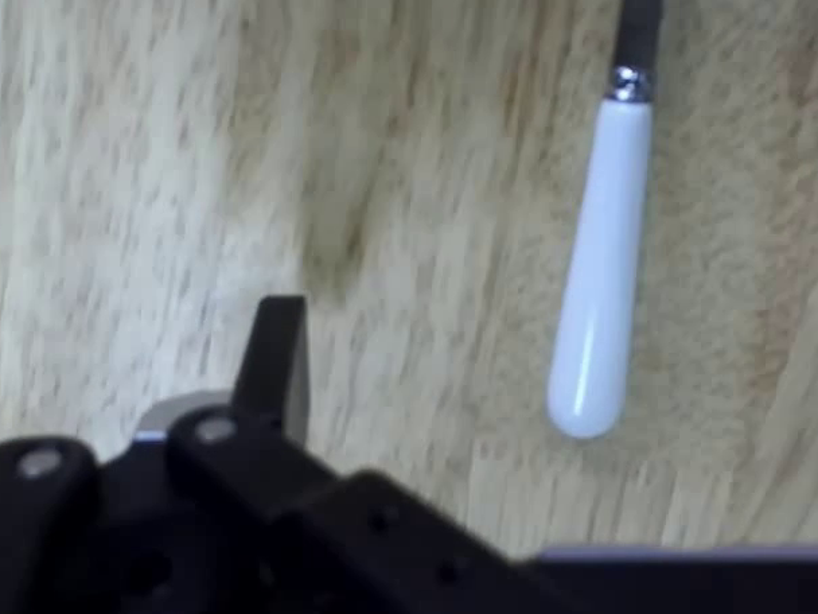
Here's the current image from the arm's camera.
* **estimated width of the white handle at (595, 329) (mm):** 11
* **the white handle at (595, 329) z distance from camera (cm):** 16.6
